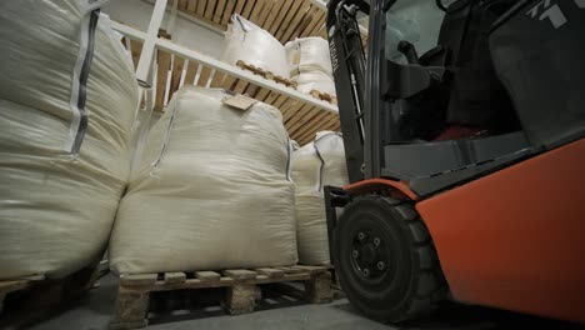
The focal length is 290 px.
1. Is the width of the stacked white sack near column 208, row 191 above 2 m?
No
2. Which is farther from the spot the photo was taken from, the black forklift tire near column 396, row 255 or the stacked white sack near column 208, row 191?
The stacked white sack
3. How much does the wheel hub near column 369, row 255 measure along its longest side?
0.25 m
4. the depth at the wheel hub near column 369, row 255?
1.46 m
